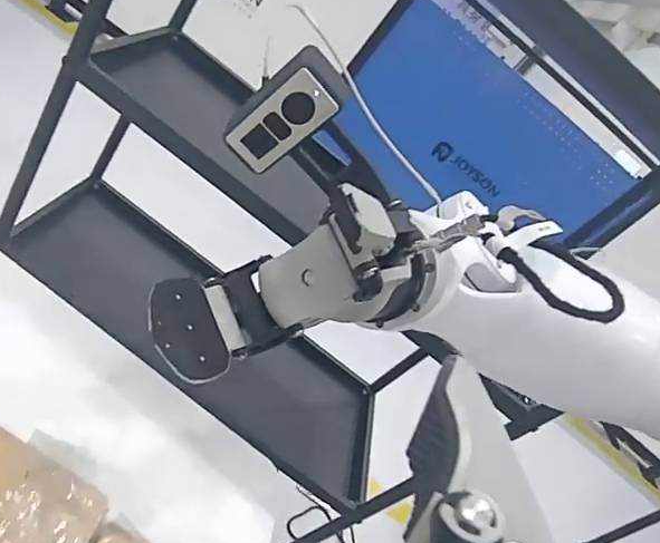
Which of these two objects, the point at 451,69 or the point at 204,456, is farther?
the point at 451,69

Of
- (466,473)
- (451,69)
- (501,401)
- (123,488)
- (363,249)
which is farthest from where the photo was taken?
(451,69)

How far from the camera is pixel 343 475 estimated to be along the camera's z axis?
3.269ft

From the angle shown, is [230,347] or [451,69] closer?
[230,347]

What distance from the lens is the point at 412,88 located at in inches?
108.26

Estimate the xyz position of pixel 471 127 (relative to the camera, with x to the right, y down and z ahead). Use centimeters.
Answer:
(63.1, -65.5, 279.9)

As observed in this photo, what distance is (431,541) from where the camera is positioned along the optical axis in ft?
0.279

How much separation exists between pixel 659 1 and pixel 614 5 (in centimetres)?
31.1

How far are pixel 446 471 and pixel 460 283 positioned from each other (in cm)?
28.1

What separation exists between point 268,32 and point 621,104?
232.6cm

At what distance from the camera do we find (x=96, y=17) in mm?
611

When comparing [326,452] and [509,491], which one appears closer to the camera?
[509,491]

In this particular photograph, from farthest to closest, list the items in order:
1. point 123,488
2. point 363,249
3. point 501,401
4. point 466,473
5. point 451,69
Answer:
point 451,69 > point 501,401 > point 123,488 > point 363,249 > point 466,473

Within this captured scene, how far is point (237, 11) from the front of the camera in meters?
2.656

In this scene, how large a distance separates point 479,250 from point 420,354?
2.699ft

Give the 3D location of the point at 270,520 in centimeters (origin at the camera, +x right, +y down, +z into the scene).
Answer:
(-5.6, 26.1, 54.1)

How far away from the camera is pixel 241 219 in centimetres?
245.3

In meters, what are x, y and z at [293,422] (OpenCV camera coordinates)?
(-0.064, 0.280, 0.998)

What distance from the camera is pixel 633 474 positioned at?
3.386 meters

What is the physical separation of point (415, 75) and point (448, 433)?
2.792 m

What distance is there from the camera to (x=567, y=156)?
2813 mm

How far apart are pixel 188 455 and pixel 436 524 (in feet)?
1.600

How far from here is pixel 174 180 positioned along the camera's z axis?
230.1 centimetres
